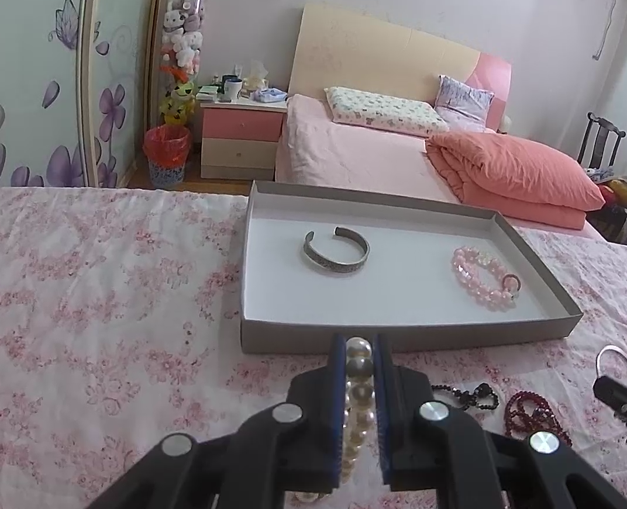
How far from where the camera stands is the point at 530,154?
1210mm

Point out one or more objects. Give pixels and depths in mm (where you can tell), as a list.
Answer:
- pink bead bracelet (485, 278)
- white pearl necklace (358, 401)
- orange quilt (513, 170): 1143 mm
- silver cuff (336, 253): 362 mm
- grey tray (402, 331): 250 mm

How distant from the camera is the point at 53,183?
1049 millimetres

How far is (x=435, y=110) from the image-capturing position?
2.033 metres

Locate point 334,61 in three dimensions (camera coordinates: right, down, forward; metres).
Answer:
(0.095, -1.143, 1.916)

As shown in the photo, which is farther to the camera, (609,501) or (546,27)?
(546,27)

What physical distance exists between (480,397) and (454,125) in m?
1.996

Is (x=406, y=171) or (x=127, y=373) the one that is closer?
(x=127, y=373)

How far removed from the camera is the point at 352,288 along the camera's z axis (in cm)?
32.4

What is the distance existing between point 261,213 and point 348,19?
1.931 m

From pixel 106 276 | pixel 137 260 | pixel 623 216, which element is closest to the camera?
pixel 106 276

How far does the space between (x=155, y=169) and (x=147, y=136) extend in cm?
18.9

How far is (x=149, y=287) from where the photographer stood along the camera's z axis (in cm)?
28.5

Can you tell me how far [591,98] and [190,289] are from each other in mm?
3448

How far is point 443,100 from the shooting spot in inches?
79.63

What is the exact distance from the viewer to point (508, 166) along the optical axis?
114.6 centimetres

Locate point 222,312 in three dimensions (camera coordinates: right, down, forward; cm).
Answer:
(-7.3, 4.6, 27.8)

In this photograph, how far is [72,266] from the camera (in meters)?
0.285
